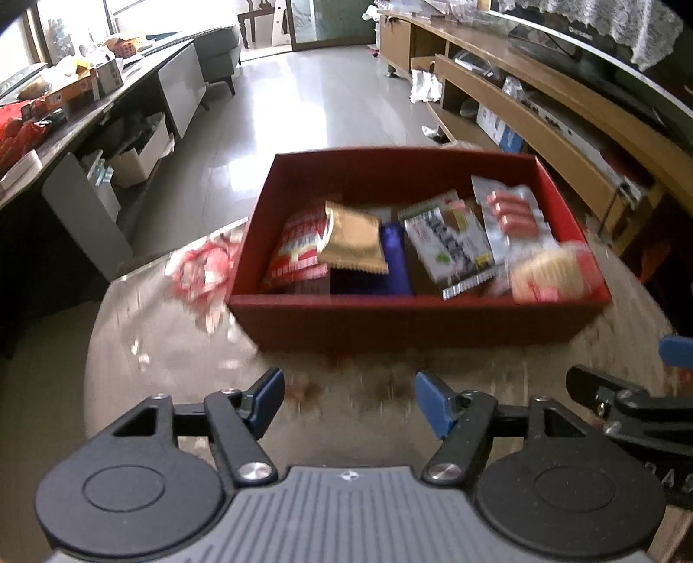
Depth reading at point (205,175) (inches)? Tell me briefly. Roughly 35.7 in.
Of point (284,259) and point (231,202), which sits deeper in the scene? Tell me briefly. point (231,202)
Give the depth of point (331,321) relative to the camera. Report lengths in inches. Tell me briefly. I'd say 8.3 in.
